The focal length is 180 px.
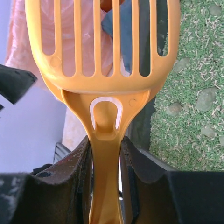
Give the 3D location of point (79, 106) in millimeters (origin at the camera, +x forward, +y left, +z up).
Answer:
(122, 22, 4)

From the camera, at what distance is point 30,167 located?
0.784 meters

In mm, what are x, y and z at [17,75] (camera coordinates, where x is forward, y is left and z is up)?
(221, 114, 44)

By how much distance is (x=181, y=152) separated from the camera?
288mm

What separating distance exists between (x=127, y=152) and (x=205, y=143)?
191 mm

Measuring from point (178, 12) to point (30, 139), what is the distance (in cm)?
78.4

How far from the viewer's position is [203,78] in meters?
0.252

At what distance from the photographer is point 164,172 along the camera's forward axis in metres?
0.074

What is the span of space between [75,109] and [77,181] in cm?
6.2

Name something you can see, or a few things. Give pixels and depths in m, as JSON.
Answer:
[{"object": "scoop", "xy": [104, 42], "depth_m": 0.439}]

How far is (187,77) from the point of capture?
27.1cm

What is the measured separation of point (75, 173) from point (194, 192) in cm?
5.1

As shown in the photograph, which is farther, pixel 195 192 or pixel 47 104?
pixel 47 104

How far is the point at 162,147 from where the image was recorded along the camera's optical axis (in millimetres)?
314

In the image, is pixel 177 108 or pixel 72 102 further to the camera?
pixel 177 108

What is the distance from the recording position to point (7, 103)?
708 mm

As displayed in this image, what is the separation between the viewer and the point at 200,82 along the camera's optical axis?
25.3 cm
